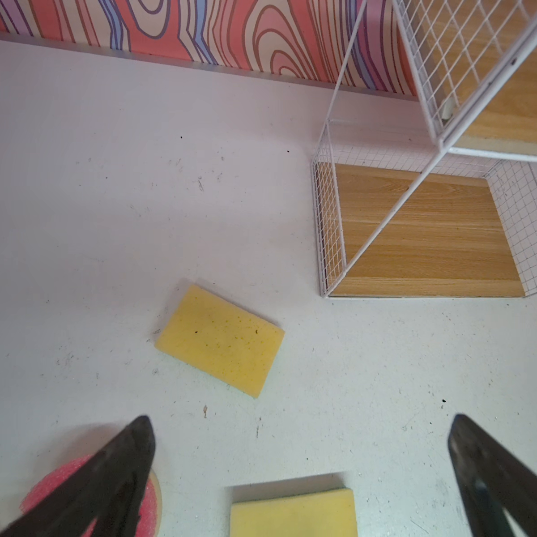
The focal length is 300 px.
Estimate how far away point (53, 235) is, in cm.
33.8
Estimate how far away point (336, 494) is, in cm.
28.0
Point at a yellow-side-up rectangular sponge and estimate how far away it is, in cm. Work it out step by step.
Location: (218, 338)
Edges: (172, 315), (271, 364)
Size in the image = √((271 - 172)² + (364 - 315)²) = 110 px
Real size ≈ 11.3 cm
Depth = focal length · real size / size in the image = 300 · 11.3 / 110 = 30.8 cm
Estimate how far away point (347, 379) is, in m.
0.340
